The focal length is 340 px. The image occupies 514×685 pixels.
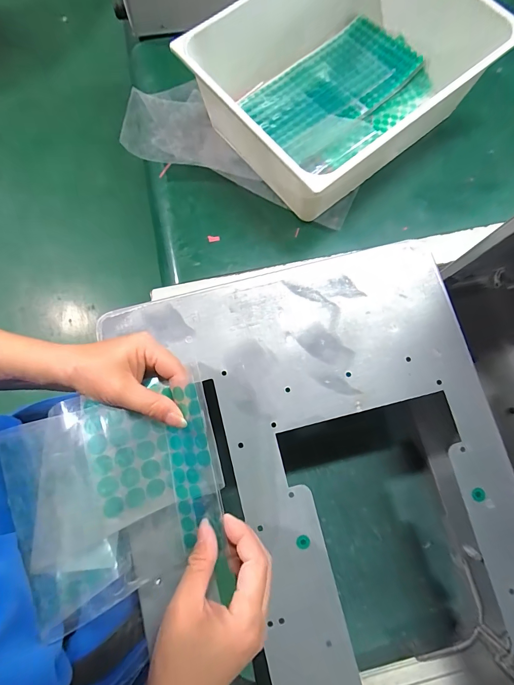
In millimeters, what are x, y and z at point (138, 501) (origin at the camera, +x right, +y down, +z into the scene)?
(-92, 122, 259)

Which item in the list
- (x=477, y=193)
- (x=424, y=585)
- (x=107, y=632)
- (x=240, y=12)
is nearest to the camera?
(x=107, y=632)

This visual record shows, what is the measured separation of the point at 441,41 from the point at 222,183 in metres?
0.396

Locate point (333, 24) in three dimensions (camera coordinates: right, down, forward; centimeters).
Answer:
(12.5, -51.7, 54.6)

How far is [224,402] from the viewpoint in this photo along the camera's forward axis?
318 mm

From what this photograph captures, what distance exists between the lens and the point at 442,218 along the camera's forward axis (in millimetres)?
493

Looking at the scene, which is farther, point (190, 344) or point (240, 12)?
point (240, 12)

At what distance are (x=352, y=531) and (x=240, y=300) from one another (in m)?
0.319

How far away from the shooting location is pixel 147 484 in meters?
0.263

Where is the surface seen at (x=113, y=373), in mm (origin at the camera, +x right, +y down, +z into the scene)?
(-107, 23, 251)

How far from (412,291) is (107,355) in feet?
0.944

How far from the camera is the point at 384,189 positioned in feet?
1.670

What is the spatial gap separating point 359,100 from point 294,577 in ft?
2.072

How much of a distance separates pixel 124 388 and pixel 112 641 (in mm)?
215

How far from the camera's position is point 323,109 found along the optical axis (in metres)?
0.522

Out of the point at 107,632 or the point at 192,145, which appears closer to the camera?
the point at 107,632

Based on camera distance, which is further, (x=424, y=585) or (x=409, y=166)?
(x=409, y=166)

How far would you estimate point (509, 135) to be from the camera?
1.733 ft

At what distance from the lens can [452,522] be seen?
40.3 cm

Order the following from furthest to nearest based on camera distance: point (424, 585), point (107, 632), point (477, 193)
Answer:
point (477, 193) > point (424, 585) > point (107, 632)

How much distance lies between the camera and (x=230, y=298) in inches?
13.23

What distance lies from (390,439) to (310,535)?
0.190 metres

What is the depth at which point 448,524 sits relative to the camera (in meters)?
0.406
